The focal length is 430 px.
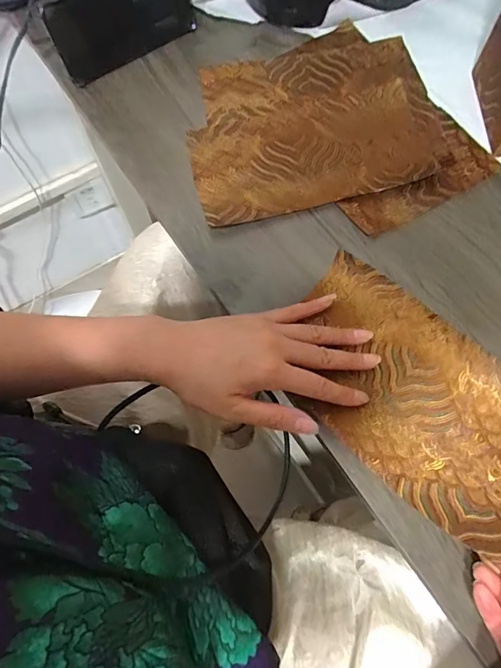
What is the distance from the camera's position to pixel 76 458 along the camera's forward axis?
29.2 centimetres

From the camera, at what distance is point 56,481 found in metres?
0.25

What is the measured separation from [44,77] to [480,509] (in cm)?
80.2

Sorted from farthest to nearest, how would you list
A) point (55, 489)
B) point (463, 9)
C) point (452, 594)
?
1. point (463, 9)
2. point (452, 594)
3. point (55, 489)

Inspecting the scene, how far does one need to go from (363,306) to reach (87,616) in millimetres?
299

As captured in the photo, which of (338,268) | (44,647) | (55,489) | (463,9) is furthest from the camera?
(463,9)

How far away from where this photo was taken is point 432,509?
1.049 feet

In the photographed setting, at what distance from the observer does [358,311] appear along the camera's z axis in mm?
388

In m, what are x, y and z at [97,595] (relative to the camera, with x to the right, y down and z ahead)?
(-0.076, 0.130, 0.216)

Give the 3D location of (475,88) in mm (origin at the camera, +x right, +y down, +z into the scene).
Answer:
(242, -263, 466)

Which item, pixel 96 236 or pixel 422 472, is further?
pixel 96 236

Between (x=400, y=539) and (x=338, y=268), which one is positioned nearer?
(x=400, y=539)

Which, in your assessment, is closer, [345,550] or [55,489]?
[55,489]

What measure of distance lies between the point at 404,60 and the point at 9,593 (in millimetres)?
592

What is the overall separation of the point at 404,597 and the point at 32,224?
3.001 ft

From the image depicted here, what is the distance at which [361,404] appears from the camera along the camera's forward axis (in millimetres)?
350

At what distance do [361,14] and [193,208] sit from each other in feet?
1.08

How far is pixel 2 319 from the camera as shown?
1.125 ft

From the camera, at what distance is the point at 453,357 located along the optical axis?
0.36m

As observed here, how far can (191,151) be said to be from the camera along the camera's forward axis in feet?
1.47

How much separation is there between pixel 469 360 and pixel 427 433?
69 millimetres

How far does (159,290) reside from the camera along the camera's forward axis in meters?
0.47

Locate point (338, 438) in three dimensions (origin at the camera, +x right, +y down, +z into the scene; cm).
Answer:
(6.9, 8.2, 34.0)
